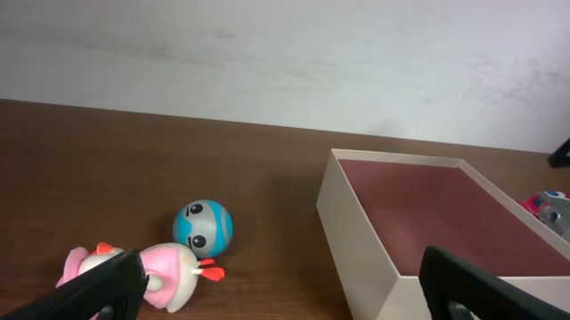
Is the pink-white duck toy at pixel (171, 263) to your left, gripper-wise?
yep
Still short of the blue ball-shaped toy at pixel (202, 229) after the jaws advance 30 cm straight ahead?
nope
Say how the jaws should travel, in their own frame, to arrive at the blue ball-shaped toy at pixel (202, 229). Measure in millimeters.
left: 77 mm, down: 105 mm, forward: 143 mm
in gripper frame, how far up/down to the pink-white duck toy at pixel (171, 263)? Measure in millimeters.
down: 106 mm
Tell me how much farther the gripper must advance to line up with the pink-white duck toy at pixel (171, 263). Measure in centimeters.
10 cm
